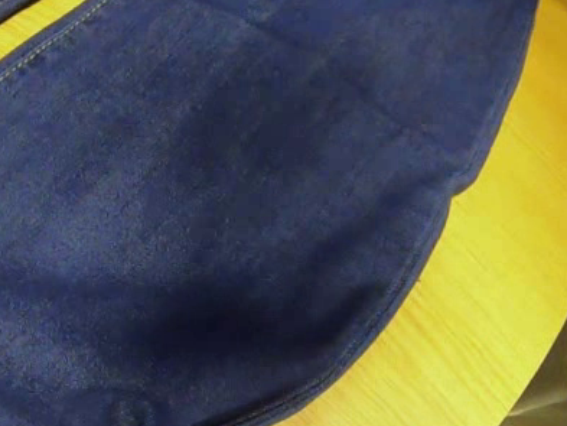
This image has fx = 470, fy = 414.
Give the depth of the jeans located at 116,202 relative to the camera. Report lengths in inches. 5.2 inches
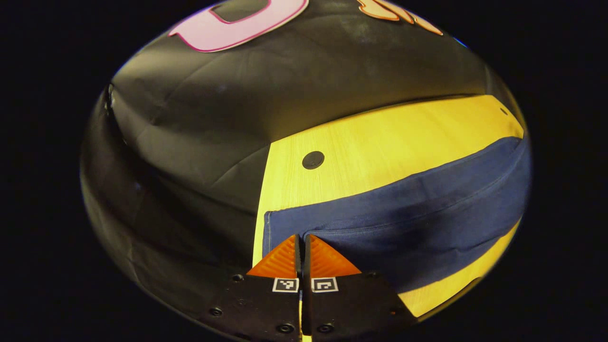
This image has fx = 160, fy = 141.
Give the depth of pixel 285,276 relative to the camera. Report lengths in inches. 2.7 inches
